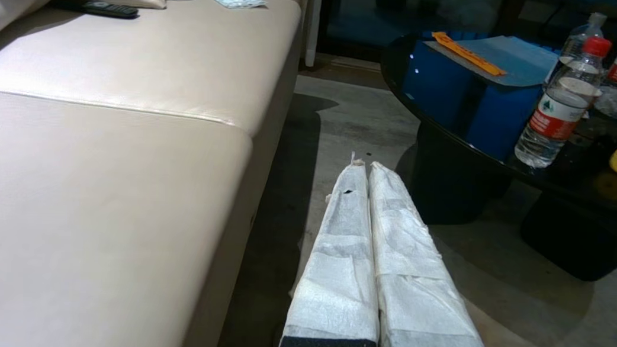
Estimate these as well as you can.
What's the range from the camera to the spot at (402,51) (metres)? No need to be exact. 1.02m.
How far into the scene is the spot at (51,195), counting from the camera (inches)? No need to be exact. 18in.
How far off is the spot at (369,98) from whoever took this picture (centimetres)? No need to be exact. 176cm.
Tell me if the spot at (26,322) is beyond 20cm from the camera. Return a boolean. True
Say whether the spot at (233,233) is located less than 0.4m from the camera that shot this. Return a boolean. False
